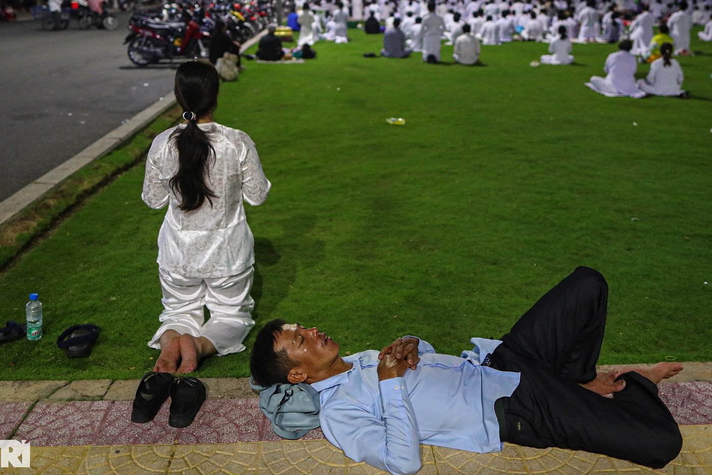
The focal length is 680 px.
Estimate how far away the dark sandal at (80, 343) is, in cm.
347.7
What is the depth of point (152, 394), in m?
2.877
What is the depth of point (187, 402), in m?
2.912
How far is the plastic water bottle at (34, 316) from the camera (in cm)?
365.6
